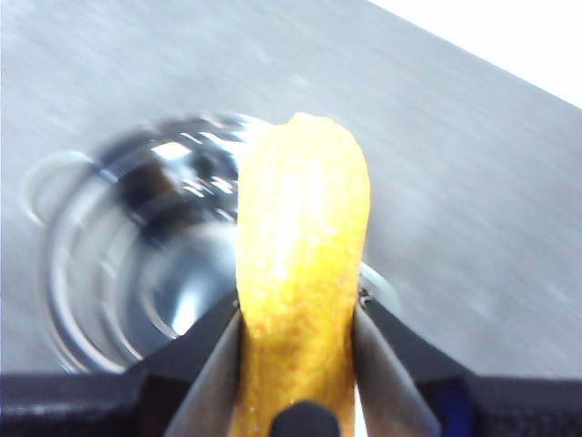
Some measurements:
1. Which object has the greater depth, pixel <165, 385> or the yellow-orange corn?
the yellow-orange corn
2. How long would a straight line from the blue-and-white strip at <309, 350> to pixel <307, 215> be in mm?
not visible
3. Distance from pixel <516, 170> to pixel <379, 45> in mm?
approximately 255 millimetres
